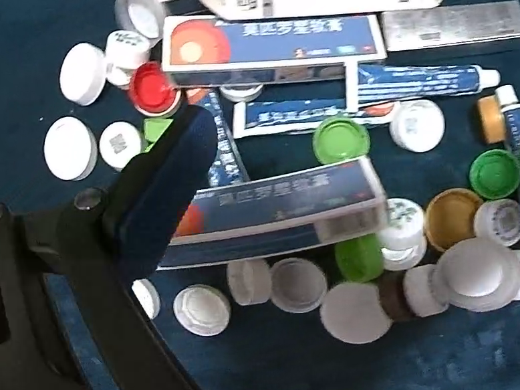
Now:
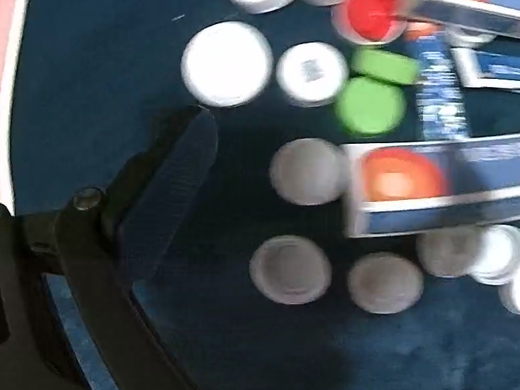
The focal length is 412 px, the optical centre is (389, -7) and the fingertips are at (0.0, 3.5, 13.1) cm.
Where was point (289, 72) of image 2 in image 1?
[104, 148]
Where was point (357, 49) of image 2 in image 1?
[146, 122]
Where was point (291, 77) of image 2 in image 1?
[105, 152]
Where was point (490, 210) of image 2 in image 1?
[242, 245]
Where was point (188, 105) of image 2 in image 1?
[53, 183]
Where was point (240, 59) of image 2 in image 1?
[76, 143]
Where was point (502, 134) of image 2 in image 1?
[271, 175]
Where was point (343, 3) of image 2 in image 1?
[130, 87]
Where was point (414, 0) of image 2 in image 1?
[168, 75]
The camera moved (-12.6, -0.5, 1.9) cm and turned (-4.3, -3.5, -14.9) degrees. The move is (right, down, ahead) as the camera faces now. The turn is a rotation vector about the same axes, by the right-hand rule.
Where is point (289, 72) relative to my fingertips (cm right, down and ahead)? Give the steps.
Match in image 1: (104, 148)
Lens distortion: too large to triangulate
Estimated depth ≈ 18.4 cm
Right of the camera ≈ -4.6 cm
Down from the camera ≈ 3.6 cm
Offset = (right, down, depth) - fingertips = (-4.6, 3.6, 18.4) - (0.0, 3.5, 13.1) = (-4.6, 0.1, 5.3) cm
Between the fingers? no
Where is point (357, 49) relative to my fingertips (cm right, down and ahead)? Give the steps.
Match in image 1: (146, 122)
Lens distortion: too large to triangulate
Estimated depth ≈ 20.3 cm
Right of the camera = (x - centre x) · depth / focal length = (357 - 389) · 20.3 / 412 = -1.6 cm
Down from the camera = (y - centre y) · depth / focal length = (49 - (-7)) · 20.3 / 412 = 2.8 cm
Offset = (right, down, depth) - fingertips = (-1.6, 2.8, 20.3) - (0.0, 3.5, 13.1) = (-1.6, -0.7, 7.2) cm
Between the fingers? no
